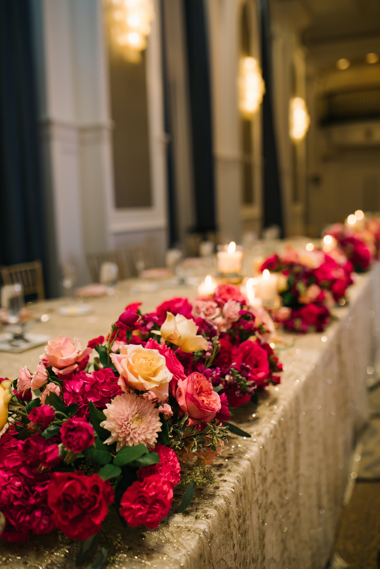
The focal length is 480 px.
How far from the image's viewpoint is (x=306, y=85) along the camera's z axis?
40.4ft

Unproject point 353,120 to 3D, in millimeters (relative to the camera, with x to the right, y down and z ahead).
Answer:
(4397, -4417, 13008)

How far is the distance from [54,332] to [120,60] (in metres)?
3.63

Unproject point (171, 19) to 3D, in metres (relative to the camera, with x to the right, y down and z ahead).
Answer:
(-0.26, -3.62, 6.59)

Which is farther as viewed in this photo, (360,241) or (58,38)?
(58,38)

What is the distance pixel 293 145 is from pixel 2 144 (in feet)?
27.8

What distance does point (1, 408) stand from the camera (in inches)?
25.0

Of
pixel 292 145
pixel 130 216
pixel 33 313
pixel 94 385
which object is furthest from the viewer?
pixel 292 145

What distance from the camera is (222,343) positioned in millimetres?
937

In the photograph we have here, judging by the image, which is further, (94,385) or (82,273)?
(82,273)

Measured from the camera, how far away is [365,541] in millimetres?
1707

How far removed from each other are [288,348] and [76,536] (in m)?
0.90

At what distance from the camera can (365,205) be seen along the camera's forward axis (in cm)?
1359

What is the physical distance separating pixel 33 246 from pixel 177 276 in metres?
1.50

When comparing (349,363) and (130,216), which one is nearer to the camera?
(349,363)

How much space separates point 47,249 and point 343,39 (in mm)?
10278

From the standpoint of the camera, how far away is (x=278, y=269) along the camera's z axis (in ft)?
5.80

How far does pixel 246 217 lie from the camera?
7.95m

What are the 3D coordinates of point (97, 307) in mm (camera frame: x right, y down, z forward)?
(-396, 100, 2066)

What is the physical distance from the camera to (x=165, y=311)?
0.96 metres

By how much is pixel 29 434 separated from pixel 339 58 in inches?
511

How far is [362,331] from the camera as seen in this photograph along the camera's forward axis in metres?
2.51

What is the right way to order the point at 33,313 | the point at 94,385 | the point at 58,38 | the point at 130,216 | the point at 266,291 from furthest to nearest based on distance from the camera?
the point at 130,216 → the point at 58,38 → the point at 33,313 → the point at 266,291 → the point at 94,385
